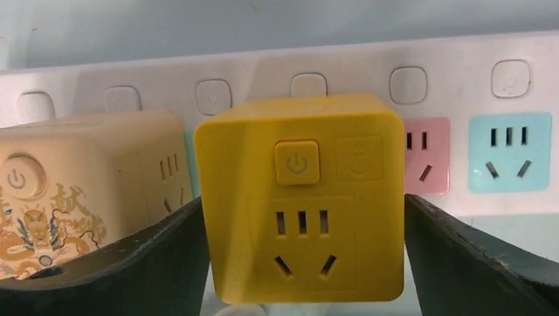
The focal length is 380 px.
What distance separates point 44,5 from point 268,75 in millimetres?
129

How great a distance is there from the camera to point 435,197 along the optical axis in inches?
6.36

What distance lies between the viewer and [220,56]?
16.6 centimetres

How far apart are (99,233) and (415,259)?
0.348 ft

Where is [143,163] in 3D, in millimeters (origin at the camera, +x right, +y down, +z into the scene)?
(-46, 2, 133)

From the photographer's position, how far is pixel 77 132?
0.119 meters

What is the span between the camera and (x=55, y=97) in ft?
0.584

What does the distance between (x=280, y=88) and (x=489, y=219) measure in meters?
0.129

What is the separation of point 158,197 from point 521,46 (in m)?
0.154

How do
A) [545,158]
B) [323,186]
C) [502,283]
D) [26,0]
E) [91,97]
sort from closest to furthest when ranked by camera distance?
[502,283] → [323,186] → [545,158] → [91,97] → [26,0]

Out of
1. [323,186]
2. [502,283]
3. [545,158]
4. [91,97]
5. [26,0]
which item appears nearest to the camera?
[502,283]

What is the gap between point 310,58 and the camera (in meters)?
0.159

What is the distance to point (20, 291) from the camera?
5.3cm

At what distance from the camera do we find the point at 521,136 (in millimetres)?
151

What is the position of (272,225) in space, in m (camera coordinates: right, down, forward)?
(-0.002, 0.020, 0.111)

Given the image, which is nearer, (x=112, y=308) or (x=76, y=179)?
(x=112, y=308)

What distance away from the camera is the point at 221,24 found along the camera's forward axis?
0.624 ft

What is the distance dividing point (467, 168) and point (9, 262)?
0.174m

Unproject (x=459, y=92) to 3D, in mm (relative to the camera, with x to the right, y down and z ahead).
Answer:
(76, -27, 151)

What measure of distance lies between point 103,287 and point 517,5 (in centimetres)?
19.8

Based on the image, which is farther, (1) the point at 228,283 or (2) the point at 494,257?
(1) the point at 228,283

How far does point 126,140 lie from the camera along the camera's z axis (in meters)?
0.125

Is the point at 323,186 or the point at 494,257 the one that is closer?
the point at 494,257
